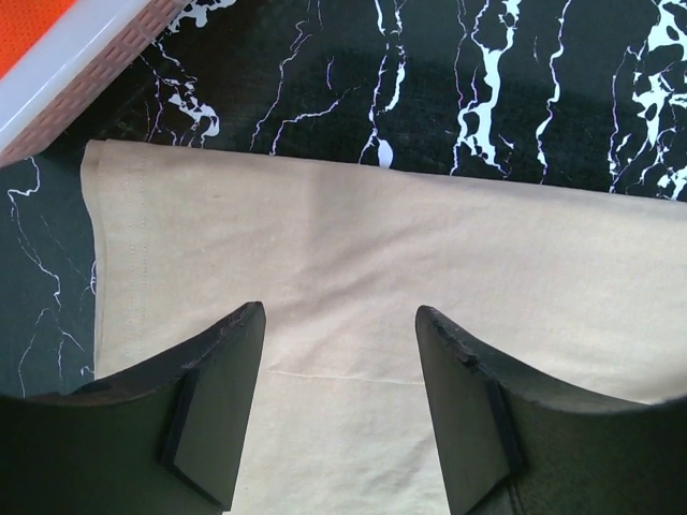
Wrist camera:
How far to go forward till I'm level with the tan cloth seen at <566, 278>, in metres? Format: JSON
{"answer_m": 0.074}
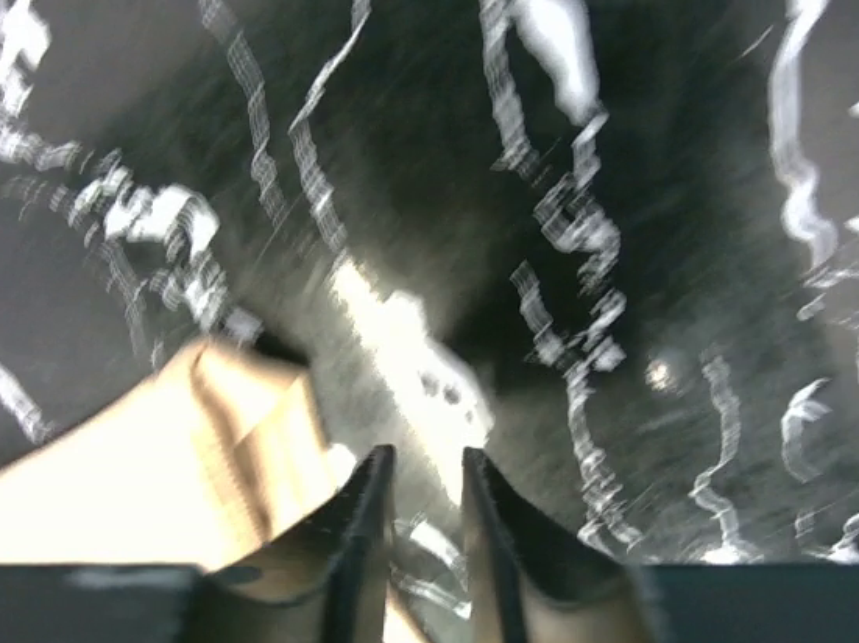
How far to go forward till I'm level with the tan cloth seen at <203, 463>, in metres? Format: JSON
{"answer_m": 0.017}
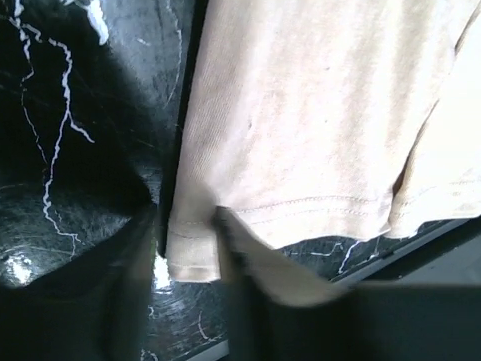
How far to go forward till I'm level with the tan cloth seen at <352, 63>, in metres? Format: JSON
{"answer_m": 0.044}
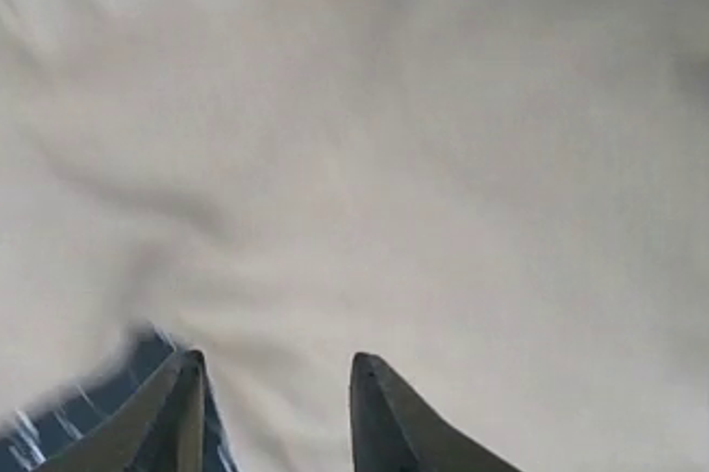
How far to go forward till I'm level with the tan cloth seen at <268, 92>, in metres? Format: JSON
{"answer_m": 0.129}
